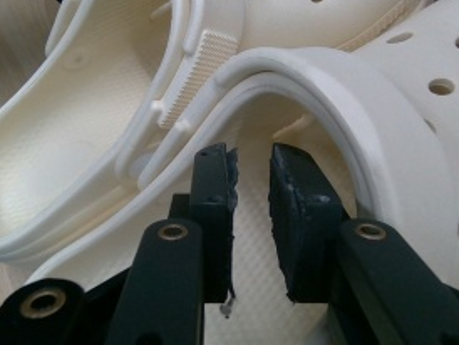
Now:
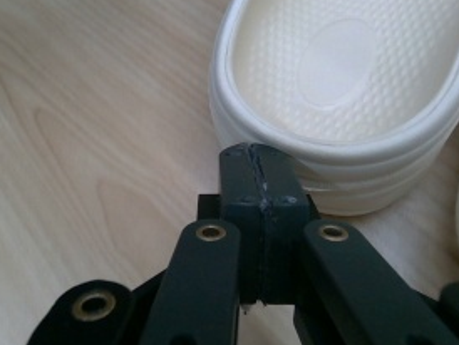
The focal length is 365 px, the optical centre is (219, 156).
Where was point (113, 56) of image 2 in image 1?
hidden
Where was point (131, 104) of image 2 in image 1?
hidden
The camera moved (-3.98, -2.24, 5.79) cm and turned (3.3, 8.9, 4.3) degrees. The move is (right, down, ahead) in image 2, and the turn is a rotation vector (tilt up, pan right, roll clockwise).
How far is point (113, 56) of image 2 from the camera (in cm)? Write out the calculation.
In image 1: hidden, so can't triangulate
Estimated depth ~ 19.5 cm
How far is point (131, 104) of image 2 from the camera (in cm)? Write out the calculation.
In image 1: hidden, so can't triangulate
Estimated depth ~ 17.8 cm
